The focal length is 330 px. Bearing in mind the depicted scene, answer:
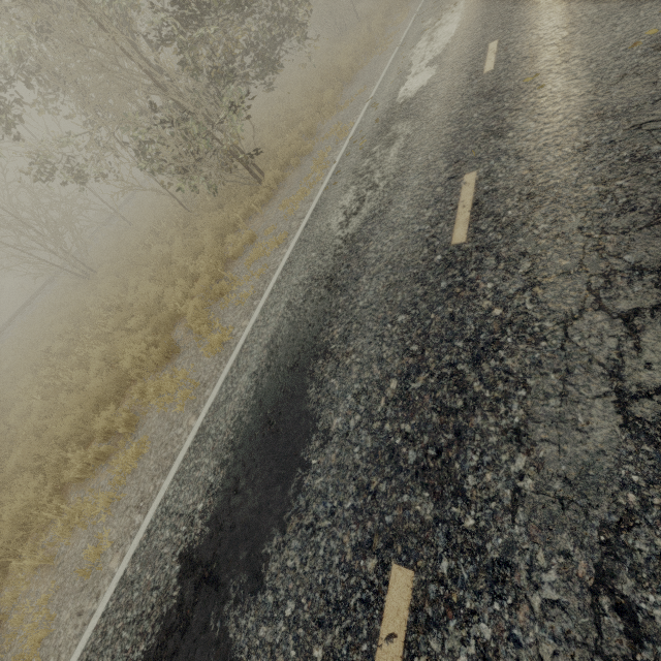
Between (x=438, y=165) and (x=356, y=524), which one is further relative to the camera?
(x=438, y=165)

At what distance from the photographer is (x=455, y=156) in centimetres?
537

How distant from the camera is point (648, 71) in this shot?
13.8 feet

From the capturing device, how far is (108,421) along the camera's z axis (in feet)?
20.9

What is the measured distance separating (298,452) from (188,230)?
1146 centimetres

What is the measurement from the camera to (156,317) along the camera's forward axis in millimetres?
8117

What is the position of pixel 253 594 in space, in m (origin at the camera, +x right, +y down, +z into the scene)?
(-0.68, 2.34, 2.93)

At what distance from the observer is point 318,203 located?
297 inches

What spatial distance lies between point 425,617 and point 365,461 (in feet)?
3.83

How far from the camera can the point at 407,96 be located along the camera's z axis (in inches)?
328

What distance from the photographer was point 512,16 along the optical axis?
24.9 feet

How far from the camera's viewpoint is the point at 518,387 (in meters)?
2.75

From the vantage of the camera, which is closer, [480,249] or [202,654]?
[202,654]

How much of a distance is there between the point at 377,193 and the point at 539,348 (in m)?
4.34

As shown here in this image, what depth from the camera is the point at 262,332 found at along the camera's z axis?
18.3 feet

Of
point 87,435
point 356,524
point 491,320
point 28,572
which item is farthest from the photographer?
point 87,435

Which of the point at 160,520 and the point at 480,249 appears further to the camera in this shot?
the point at 160,520

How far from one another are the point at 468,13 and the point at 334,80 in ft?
20.0

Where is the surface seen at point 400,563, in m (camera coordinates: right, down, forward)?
(0.52, 1.73, 2.46)

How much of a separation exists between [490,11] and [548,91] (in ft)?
19.3

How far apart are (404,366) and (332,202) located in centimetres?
483

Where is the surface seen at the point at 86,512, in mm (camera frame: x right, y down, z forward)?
(-3929, 2932, 5316)

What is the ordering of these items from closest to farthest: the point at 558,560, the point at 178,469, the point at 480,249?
1. the point at 558,560
2. the point at 480,249
3. the point at 178,469
